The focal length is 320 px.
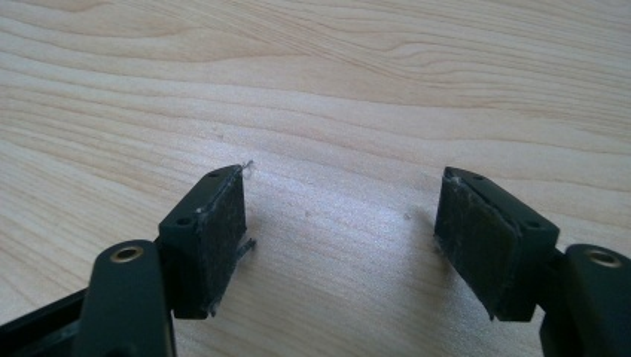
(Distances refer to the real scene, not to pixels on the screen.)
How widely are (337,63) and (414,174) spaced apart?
62 mm

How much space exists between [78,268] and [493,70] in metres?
0.17

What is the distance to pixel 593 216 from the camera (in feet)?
0.35

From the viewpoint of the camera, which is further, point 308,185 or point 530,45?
point 530,45

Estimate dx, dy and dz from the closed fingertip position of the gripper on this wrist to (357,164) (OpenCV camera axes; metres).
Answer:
(0.007, -0.012, 0.004)

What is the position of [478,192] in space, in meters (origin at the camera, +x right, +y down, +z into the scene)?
(0.038, 0.003, 0.075)

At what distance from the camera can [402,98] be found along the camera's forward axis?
0.13 meters

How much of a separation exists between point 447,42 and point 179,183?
13.1 cm

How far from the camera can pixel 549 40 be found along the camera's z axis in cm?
14.9

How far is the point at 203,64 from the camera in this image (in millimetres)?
141

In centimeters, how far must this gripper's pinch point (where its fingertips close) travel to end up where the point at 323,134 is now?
2.6

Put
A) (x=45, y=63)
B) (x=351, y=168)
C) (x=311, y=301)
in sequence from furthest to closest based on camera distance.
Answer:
(x=45, y=63) → (x=351, y=168) → (x=311, y=301)

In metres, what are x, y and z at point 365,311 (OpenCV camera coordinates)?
(0.014, 0.038, 0.093)

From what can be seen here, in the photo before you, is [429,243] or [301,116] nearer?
[429,243]

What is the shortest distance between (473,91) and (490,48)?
0.098 ft

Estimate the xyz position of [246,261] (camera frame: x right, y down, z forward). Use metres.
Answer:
(-0.021, 0.026, 0.100)

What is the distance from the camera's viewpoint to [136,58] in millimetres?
143

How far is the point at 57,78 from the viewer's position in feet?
0.45

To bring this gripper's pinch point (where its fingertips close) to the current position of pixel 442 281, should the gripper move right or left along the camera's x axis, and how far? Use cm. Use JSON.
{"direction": "right", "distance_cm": 2.9}

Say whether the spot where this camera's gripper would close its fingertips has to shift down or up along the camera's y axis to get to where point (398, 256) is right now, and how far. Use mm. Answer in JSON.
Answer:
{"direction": "down", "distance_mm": 18}

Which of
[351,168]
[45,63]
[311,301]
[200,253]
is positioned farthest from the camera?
[45,63]

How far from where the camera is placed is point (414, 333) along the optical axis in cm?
9.0

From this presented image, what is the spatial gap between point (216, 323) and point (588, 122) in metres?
0.15

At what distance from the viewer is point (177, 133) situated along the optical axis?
12.3 centimetres

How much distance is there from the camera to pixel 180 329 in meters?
0.09

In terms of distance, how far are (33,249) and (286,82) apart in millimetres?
105

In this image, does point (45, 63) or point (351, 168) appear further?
point (45, 63)
